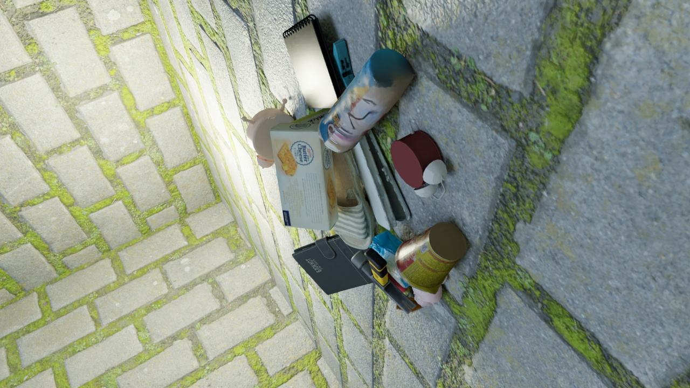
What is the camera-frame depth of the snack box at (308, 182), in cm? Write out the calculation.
Edges: (298, 122), (314, 230)
Actual size across the view: about 21.5 cm
Size in pixels = sqrt((314 - 298)^2 + (230 - 122)^2) = 109 px
Focal length: about 490 px
Distance = focal length * actual size / size in pixels = 490 * 21.5 / 109 = 96.7 cm
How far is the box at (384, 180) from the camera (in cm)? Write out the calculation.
Edges: (359, 141), (395, 225)
Actual size across the view: about 17.9 cm
Size in pixels = sqrt((395 - 359)^2 + (225 - 141)^2) = 91 px
Distance = focal length * actual size / size in pixels = 490 * 17.9 / 91 = 96.4 cm
